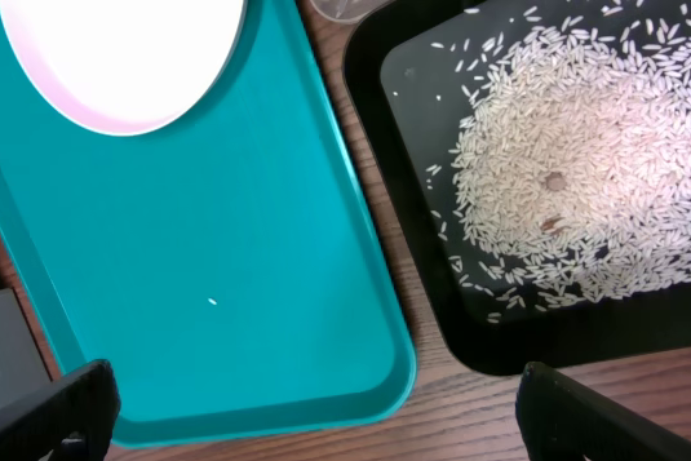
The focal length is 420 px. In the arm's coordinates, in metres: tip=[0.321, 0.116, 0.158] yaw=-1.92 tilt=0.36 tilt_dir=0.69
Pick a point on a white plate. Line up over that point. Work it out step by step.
White plate: at (122, 58)
Spot straight below the gripper: (400, 229)
Gap right in the image ≈ -0.188 m
Gap up in the image ≈ 0.100 m
Image right, in the arm's axes = (cos(yaw), sin(yaw)) = (cos(-1.92), sin(-1.92)) = (-0.342, -0.940)
Image up, in the arm's axes = (-sin(yaw), cos(yaw)) = (0.940, -0.342)
Move = gap right · image right + gap up · image up = -0.188 · (-0.342, -0.940) + 0.100 · (0.940, -0.342) = (0.158, 0.143) m
Target = tip + move = (0.321, 0.116) + (0.158, 0.143) = (0.479, 0.259) m
Distance to move = √(0.158² + 0.143²) = 0.213 m
Lined up already (within 0.02 m)? 0.213 ≥ 0.02, so no
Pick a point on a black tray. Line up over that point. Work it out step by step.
Black tray: at (678, 317)
Spot straight below the gripper: (400, 229)
Gap right in the image ≈ 0.133 m
Gap up in the image ≈ -0.030 m
Image right, in the arm's axes = (cos(yaw), sin(yaw)) = (cos(-1.92), sin(-1.92)) = (-0.342, -0.940)
Image up, in the arm's axes = (-sin(yaw), cos(yaw)) = (0.940, -0.342)
Move = gap right · image right + gap up · image up = 0.133 · (-0.342, -0.940) + (-0.030) · (0.940, -0.342) = (-0.074, -0.115) m
Target = tip + move = (0.321, 0.116) + (-0.074, -0.115) = (0.247, 0.001) m
Distance to move = √((-0.074)² + (-0.115)²) = 0.137 m
Lined up already (within 0.02 m)? 0.137 ≥ 0.02, so no
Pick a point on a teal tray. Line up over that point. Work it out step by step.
Teal tray: at (185, 215)
Spot straight below the gripper: (400, 229)
Gap right in the image ≈ -0.151 m
Gap up in the image ≈ -0.005 m, ignoring height (the point only appears above the landing spot because of the viewpoint)
Image right, in the arm's axes = (cos(yaw), sin(yaw)) = (cos(-1.92), sin(-1.92)) = (-0.342, -0.940)
Image up, in the arm's axes = (-sin(yaw), cos(yaw)) = (0.940, -0.342)
Move = gap right · image right + gap up · image up = -0.151 · (-0.342, -0.940) + (-0.005) · (0.940, -0.342) = (0.047, 0.144) m
Target = tip + move = (0.321, 0.116) + (0.047, 0.144) = (0.368, 0.260) m
Distance to move = √(0.047² + 0.144²) = 0.151 m
Lined up already (within 0.02 m)? 0.151 ≥ 0.02, so no
